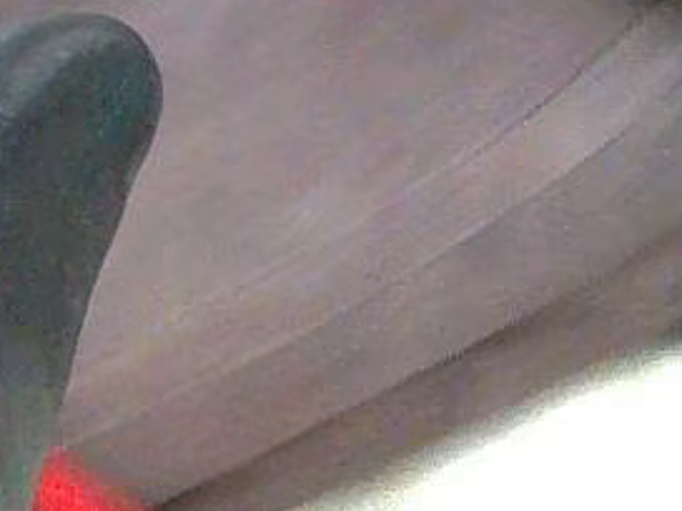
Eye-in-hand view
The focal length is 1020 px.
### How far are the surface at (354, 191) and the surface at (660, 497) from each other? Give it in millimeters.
411 mm

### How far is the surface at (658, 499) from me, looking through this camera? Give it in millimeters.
824 mm

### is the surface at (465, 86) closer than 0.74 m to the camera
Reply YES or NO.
YES

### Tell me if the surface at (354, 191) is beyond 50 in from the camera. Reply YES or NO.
NO

